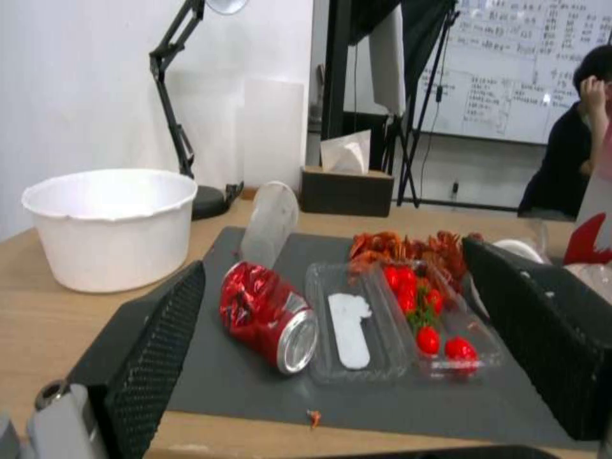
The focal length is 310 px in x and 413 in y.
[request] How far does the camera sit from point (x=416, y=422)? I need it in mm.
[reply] 292 millimeters
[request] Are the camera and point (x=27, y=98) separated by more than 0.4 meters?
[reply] yes
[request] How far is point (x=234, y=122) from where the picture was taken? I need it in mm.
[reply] 848 millimeters
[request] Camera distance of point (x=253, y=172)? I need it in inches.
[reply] 32.7 inches
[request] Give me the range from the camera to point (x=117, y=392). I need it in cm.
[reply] 6.6 centimeters
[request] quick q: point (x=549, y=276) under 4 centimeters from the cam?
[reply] no
